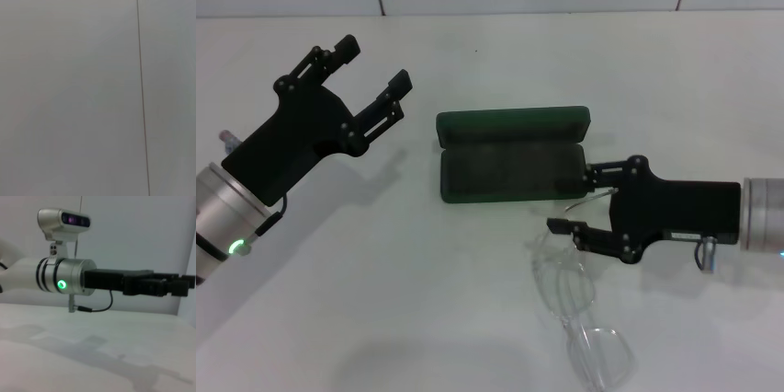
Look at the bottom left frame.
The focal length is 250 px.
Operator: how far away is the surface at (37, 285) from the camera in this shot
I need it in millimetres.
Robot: I'd say 381 millimetres.
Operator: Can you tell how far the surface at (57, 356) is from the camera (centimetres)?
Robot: Roughly 48.4 centimetres.
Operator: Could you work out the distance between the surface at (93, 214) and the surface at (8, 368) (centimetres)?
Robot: Close to 48.1 centimetres.
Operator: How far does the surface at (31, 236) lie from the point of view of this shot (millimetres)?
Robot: Looks like 705 millimetres.
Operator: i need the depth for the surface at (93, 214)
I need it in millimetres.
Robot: Its depth is about 719 millimetres.
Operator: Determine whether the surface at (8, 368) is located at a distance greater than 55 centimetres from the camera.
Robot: Nope
